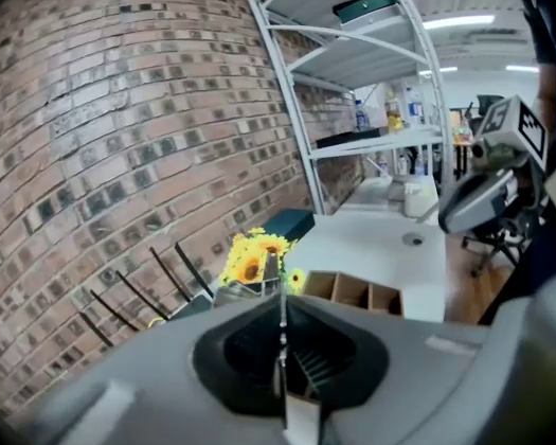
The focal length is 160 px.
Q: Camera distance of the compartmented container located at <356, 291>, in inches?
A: 10.2 in
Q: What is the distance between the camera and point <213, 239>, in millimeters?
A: 504 mm
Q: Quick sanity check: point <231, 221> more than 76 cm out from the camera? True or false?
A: False
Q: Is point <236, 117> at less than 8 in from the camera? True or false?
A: False
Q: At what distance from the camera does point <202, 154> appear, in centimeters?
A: 44.8 cm
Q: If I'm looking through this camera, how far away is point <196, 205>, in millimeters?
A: 456 mm
